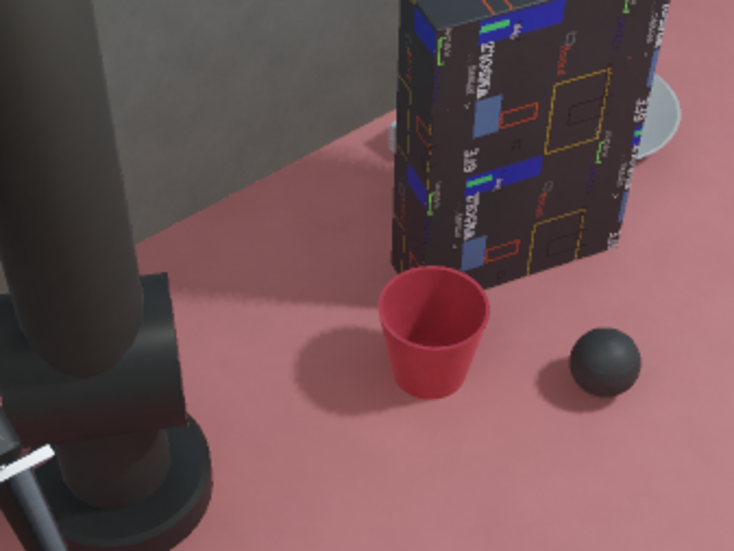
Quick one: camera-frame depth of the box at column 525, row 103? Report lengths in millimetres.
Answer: 1001
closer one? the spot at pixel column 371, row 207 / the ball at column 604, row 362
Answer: ball at column 604, row 362
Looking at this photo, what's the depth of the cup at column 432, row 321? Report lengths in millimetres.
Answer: 1087
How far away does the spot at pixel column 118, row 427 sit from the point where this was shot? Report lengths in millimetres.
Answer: 868
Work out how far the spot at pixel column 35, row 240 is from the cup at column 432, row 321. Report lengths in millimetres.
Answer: 418
